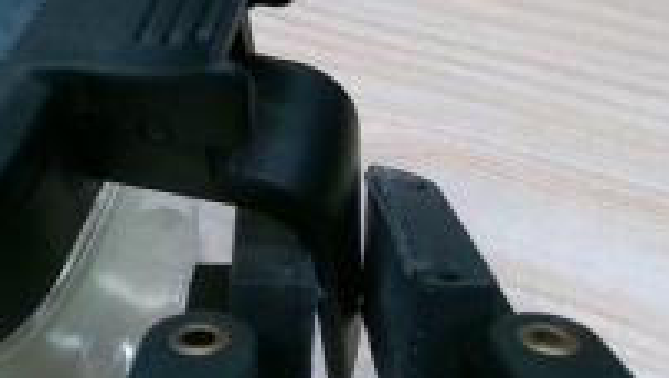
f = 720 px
The distance between the lens and pixel (574, 293) is 6.2 in.
The distance between the lens and pixel (571, 41) is 8.2 in.
The distance between the lens and pixel (521, 48) is 8.0 in.
The distance between the lens and pixel (518, 193) is 6.8 in.
The distance between the lens and pixel (425, 58) is 7.8 in.
The distance between the lens and pixel (405, 127) is 7.1 in.
Measured from the camera, pixel (614, 213) is 6.7 in away.
